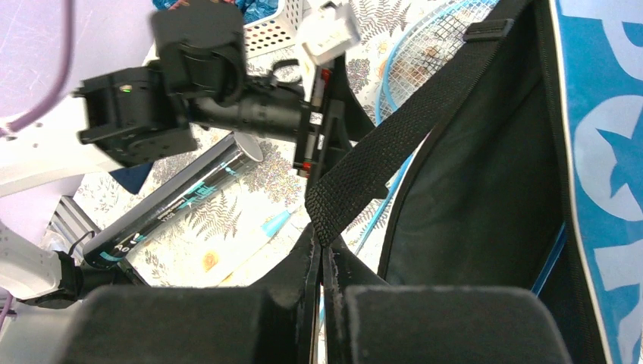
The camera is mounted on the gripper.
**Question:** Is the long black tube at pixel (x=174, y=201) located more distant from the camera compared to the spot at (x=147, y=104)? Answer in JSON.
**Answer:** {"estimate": true}

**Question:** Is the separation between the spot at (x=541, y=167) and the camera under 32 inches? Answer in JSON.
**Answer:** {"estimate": true}

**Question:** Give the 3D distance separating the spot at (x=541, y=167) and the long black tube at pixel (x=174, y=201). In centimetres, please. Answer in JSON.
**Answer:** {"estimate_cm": 52.1}

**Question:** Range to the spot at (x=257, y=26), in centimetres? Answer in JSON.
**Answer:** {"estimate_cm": 52.0}

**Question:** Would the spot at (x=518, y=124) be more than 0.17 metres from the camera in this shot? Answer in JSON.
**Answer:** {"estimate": true}

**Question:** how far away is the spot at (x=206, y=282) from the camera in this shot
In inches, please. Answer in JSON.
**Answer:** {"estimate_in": 21.7}

